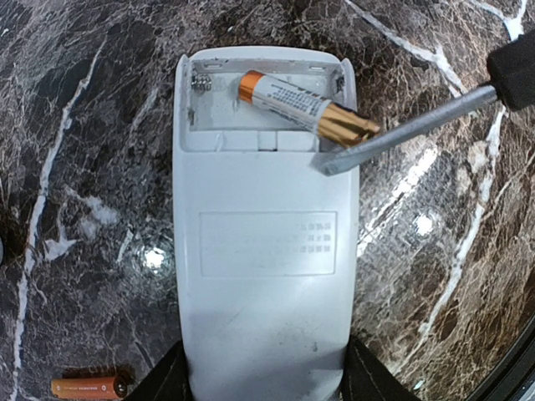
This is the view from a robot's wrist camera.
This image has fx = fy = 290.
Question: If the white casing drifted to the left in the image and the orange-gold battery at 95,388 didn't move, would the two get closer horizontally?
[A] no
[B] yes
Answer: [B]

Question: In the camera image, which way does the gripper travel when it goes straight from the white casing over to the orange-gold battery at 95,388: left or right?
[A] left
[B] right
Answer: [A]

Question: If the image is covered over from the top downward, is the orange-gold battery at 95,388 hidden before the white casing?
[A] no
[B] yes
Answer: [A]

